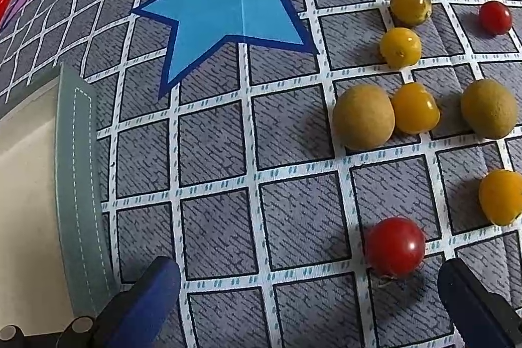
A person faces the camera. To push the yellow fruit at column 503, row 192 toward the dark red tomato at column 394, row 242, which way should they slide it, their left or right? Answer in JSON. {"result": "right"}
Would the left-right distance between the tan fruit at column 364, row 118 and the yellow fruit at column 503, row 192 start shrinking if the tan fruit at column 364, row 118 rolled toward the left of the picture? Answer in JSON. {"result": "no"}
